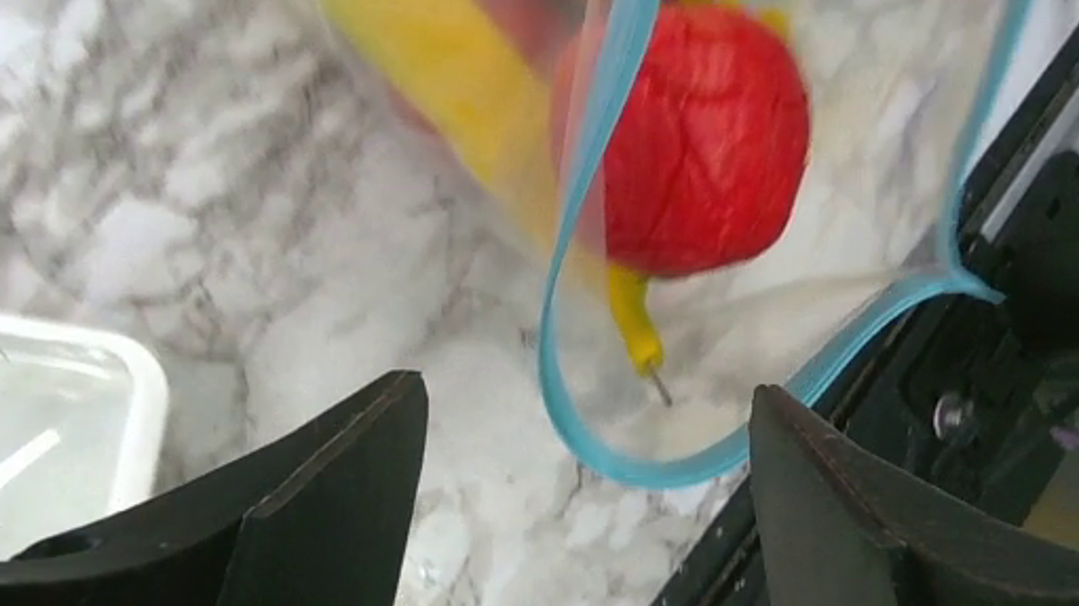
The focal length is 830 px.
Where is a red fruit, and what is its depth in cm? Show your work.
Pixel: (706, 155)
Edge pixels: (668, 275), (753, 20)
Size in the image = sqrt((753 - 668)**2 + (275 - 20)**2) = 269 px
Real size ~ 6.0 cm
Distance = focal length * real size / size in the image = 830 * 6.0 / 269 = 18.5 cm
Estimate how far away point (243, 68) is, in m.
0.328
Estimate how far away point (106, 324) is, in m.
0.301
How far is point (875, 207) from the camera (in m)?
0.444
